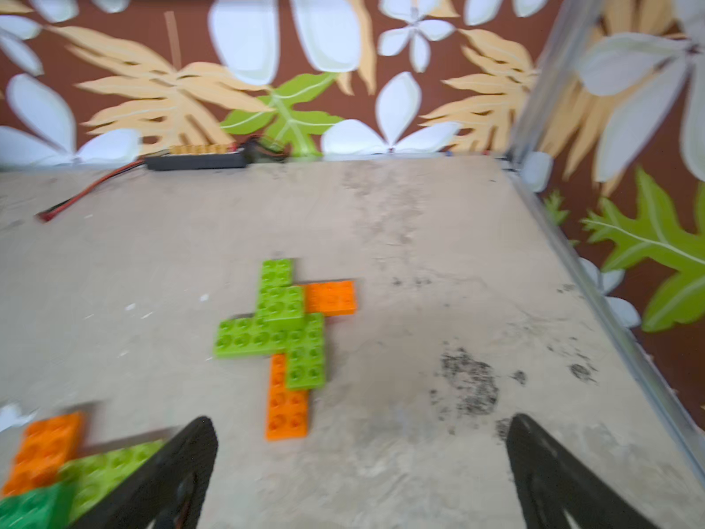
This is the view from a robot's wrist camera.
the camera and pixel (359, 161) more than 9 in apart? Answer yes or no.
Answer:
Yes.
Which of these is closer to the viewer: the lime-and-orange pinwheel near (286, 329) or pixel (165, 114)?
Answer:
That would be the lime-and-orange pinwheel near (286, 329).
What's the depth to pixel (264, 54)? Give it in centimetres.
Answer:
Its depth is about 39.4 cm.
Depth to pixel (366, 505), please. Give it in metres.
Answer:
I'd estimate 0.215 m.
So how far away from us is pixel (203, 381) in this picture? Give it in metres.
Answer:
Somewhere near 0.265 m.
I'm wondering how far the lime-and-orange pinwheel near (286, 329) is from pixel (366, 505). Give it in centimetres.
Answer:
Just about 13.9 cm.
